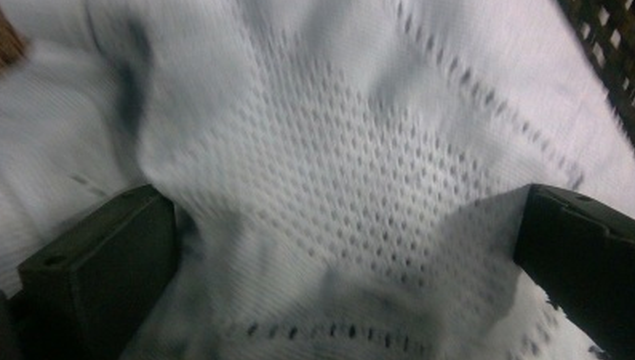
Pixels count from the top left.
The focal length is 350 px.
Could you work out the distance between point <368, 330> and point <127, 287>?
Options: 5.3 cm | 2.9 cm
5.3 cm

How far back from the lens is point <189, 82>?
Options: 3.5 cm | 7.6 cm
7.6 cm

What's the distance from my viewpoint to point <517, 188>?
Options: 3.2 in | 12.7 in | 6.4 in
3.2 in

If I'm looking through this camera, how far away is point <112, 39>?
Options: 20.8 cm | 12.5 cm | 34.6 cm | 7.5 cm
7.5 cm

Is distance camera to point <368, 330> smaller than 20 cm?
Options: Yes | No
Yes

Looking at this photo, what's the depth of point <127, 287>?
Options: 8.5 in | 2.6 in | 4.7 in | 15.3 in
2.6 in

